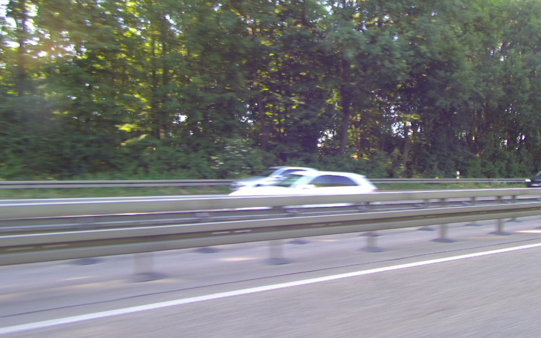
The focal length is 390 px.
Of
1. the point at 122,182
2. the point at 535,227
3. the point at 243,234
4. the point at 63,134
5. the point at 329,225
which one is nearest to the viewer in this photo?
the point at 243,234

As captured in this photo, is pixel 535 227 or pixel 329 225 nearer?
pixel 329 225

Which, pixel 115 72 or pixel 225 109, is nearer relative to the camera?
pixel 115 72

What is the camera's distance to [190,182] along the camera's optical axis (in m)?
20.7

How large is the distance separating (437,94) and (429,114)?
3.07 m

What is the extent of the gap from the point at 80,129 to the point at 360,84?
722 inches

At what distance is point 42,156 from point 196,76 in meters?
8.49

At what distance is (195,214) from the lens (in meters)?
7.79

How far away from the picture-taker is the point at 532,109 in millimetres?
33257

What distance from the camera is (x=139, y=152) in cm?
2256

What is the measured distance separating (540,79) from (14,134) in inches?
1429

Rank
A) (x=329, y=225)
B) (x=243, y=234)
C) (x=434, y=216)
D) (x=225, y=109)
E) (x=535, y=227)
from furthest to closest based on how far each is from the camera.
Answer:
1. (x=225, y=109)
2. (x=535, y=227)
3. (x=434, y=216)
4. (x=329, y=225)
5. (x=243, y=234)

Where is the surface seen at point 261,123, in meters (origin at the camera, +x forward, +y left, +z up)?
(28.08, 0.56, 3.10)

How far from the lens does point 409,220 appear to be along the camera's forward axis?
7218 millimetres

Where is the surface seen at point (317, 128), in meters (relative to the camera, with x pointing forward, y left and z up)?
(29.60, -3.63, 2.96)

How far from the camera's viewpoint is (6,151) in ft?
64.7

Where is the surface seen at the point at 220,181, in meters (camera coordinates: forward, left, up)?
(21.38, 2.66, -0.67)

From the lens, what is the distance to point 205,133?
23.9m

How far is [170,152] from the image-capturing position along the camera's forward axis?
76.6 feet

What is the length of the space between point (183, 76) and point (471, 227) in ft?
62.6

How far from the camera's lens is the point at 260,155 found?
25.9 metres

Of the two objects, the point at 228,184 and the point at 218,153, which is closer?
the point at 228,184

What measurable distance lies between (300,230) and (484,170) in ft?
123
